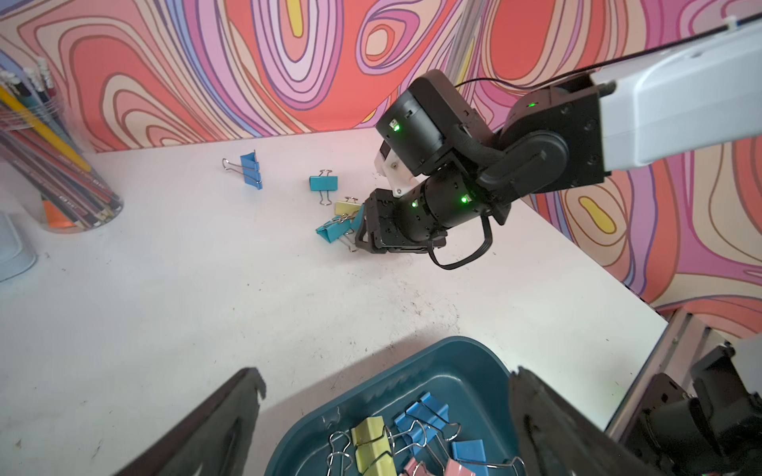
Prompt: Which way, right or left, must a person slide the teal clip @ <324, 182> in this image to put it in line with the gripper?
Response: Right

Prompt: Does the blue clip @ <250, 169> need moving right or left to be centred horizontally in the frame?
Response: Right

